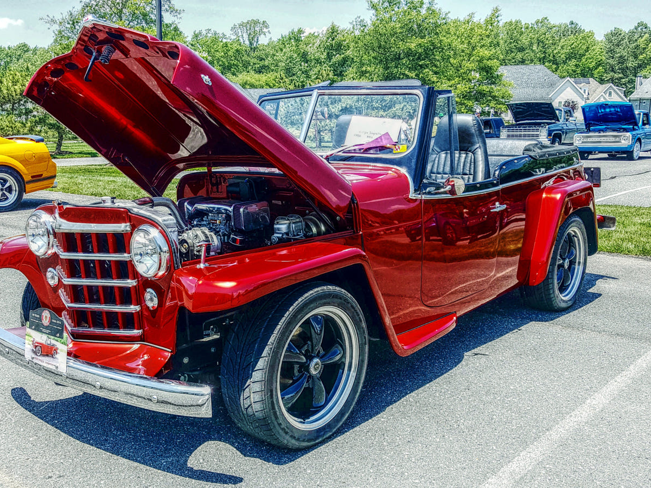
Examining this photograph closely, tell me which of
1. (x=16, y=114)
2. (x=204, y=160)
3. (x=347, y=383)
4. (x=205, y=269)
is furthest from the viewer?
(x=16, y=114)

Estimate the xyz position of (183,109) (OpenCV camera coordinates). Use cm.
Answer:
(-77, -73, 318)

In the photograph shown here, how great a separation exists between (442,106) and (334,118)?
2.32ft

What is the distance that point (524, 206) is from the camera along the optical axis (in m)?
4.56

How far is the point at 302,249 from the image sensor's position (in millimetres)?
2947

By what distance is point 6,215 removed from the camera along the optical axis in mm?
9847

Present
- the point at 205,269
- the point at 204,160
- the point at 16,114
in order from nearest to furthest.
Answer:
1. the point at 205,269
2. the point at 204,160
3. the point at 16,114

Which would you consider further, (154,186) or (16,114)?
(16,114)

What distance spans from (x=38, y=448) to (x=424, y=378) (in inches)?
87.2

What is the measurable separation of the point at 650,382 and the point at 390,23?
3705 cm

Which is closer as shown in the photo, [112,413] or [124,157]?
[112,413]

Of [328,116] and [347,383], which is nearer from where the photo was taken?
[347,383]

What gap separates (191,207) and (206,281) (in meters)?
1.16

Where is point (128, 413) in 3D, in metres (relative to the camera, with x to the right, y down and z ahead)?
(-1.09, 0.94, 3.24)

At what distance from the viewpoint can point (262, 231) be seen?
334cm

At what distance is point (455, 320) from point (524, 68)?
7571 centimetres

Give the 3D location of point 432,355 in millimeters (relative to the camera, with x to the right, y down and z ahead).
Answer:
(727, 767, 4101)

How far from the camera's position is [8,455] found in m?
2.78

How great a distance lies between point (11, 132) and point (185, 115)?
23.9 meters

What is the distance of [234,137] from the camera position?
3240 mm

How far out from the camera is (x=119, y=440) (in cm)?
294

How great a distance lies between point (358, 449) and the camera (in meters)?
2.89

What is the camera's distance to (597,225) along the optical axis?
5.50 meters
